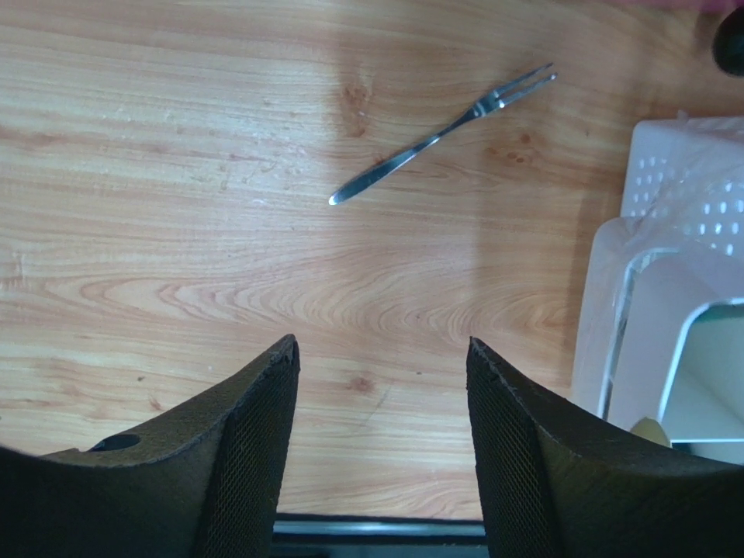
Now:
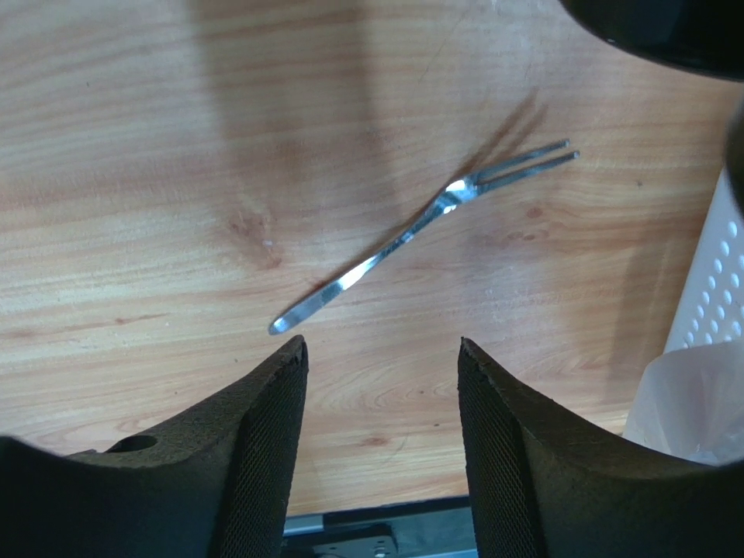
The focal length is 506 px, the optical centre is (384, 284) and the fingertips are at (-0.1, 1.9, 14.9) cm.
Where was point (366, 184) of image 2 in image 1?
[435, 84]
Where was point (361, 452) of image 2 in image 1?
[345, 401]
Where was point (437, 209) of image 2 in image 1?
[471, 115]
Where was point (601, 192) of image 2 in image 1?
[566, 133]
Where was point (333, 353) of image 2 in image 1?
[366, 242]
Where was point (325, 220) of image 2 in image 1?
[403, 105]
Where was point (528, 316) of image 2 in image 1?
[512, 242]
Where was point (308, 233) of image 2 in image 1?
[389, 113]
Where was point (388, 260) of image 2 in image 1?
[428, 152]
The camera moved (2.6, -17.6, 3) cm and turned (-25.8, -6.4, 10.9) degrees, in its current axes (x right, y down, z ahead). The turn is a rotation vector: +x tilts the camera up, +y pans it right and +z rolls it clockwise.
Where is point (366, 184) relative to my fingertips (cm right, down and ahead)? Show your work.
In image 1: (435, 84)
Lens distortion: small
Without the rotation = (435, 84) rotated by (25.8, 6.4, -10.9) degrees = (442, -289)
Disparity in y = -289 - 184 = -473 px
Pixels from centre = -289 - 284 = -573 px
Depth = (focal length * move down - pixels from centre * move ahead) / disparity = (506 * (-17.6) - (-573) * 3) / (-473) = (-8905.6 - (-1719)) / (-473) = -7186.6 / (-473) = 15.2 cm
Right of the camera = (x - centre x) * depth / focal length = (366 - 384) * 15.2 / 506 = -0.5 cm
Down from the camera = (y - centre y) * depth / focal length = (184 - 284) * 15.2 / 506 = -3.0 cm
Offset = (right, down, depth) - fingertips = (-0.5, -3.0, 15.2) - (-0.1, 1.9, 14.9) = (-0.4, -4.9, 0.3) cm
Between the fingers? no
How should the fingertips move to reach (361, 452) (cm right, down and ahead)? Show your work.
In image 1: (345, 401)
Lens distortion: small
Without the rotation = (345, 401) rotated by (25.8, 6.4, -10.9) degrees = (403, 170)
Disparity in y = 170 - 452 = -282 px
Pixels from centre = 170 - 284 = -114 px
Depth = (focal length * move down - pixels from centre * move ahead) / disparity = (506 * (-17.6) - (-114) * 3) / (-282) = (-8905.6 - (-342)) / (-282) = -8563.6 / (-282) = 30.4 cm
Right of the camera = (x - centre x) * depth / focal length = (361 - 384) * 30.4 / 506 = -1.4 cm
Down from the camera = (y - centre y) * depth / focal length = (452 - 284) * 30.4 / 506 = 10.1 cm
Offset = (right, down, depth) - fingertips = (-1.4, 10.1, 30.4) - (-0.1, 1.9, 14.9) = (-1.3, 8.2, 15.5) cm
Between the fingers? no
